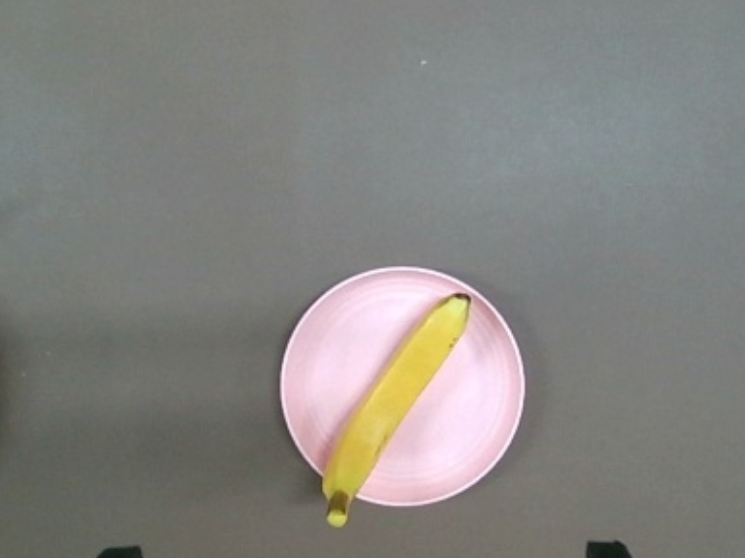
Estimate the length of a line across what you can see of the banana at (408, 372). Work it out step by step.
Physical size ≈ 19.8 cm
Endpoints: (326, 505), (456, 295)
Size in the image = √((456 − 326)² + (505 − 295)²) = 247 px
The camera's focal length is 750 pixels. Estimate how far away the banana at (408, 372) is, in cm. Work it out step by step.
Depth = focal length × physical size / size in the image = 750 × 19.8 / 247 = 60.1 cm
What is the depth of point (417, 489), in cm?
62.0
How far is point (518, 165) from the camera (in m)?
0.611
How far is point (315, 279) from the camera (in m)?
0.623
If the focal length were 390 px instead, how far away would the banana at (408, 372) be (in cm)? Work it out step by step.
Depth = focal length × physical size / size in the image = 390 × 19.8 / 247 = 31.3 cm
